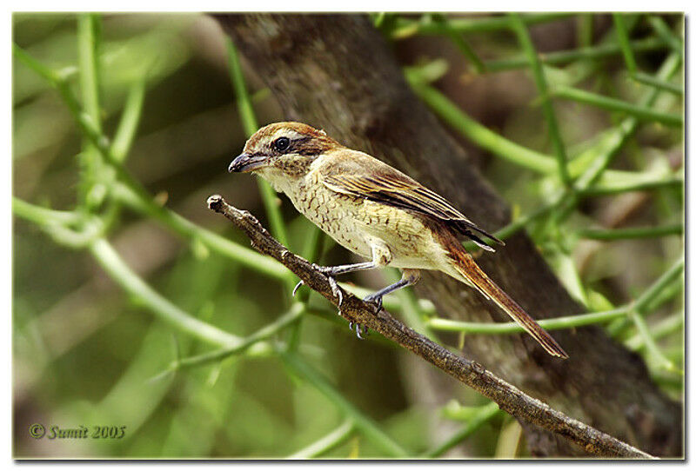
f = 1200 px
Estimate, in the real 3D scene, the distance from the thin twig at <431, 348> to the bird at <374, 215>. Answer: 6 centimetres
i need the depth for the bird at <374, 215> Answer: 51 centimetres
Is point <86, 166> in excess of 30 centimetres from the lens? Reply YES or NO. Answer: YES
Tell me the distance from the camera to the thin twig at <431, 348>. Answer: 50 centimetres
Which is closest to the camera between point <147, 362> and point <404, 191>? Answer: point <404, 191>
